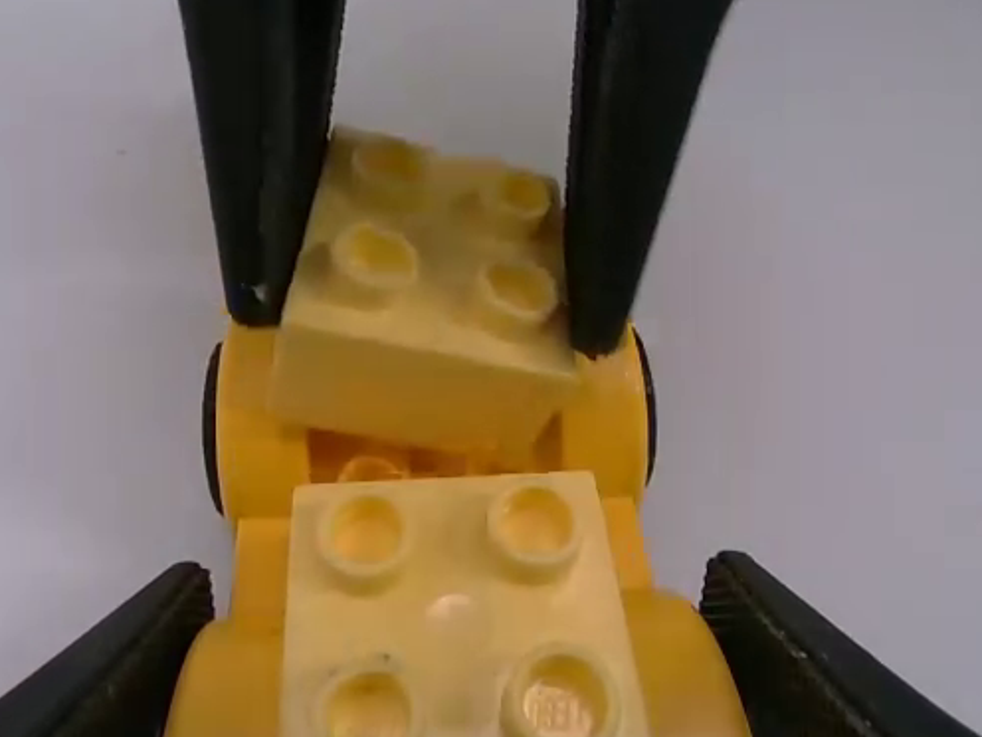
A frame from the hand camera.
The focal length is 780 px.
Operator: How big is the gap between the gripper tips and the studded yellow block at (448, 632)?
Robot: approximately 27 millimeters
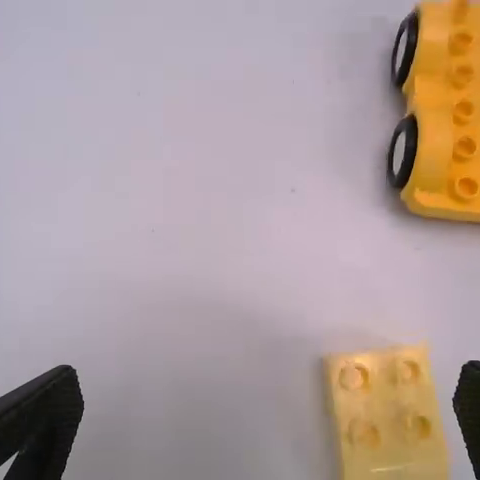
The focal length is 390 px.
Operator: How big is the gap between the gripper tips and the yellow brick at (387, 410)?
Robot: approximately 46 millimeters
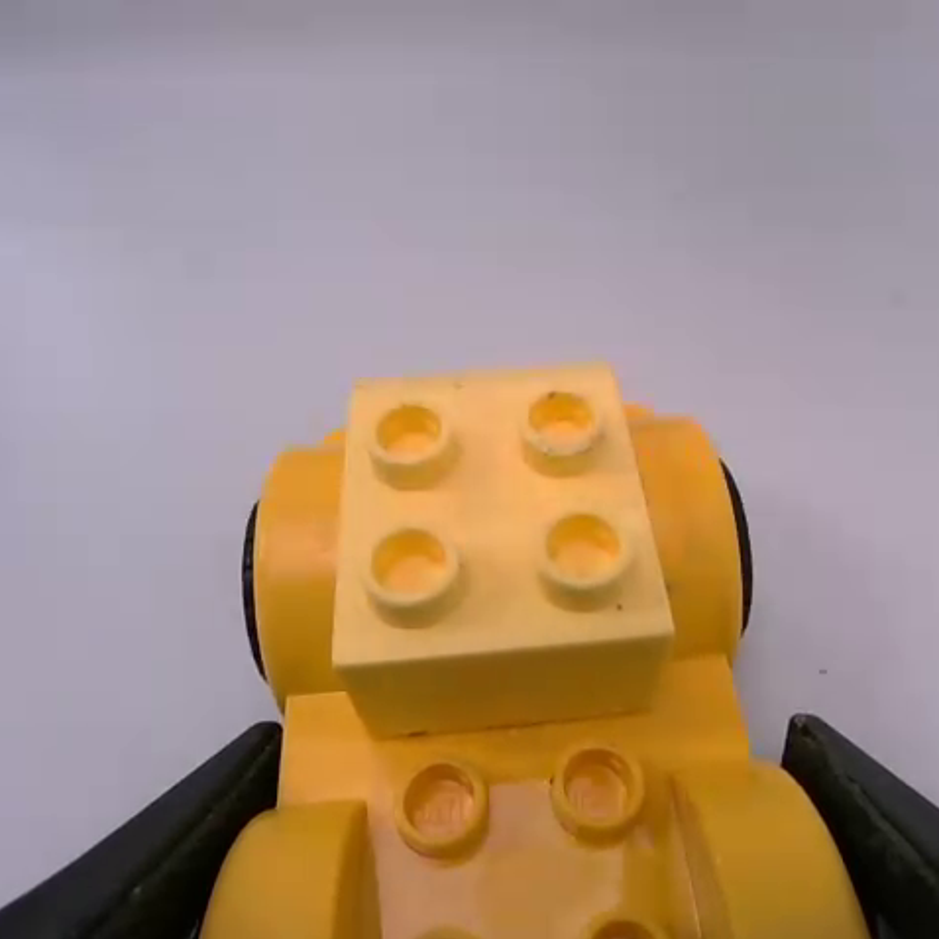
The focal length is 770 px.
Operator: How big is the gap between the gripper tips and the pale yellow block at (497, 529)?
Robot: approximately 37 millimeters
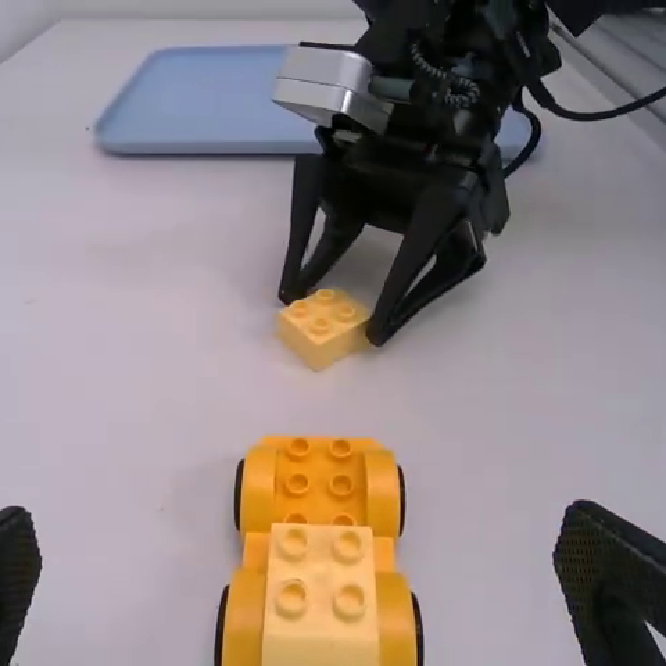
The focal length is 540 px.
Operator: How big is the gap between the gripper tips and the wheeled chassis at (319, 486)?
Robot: approximately 106 millimeters
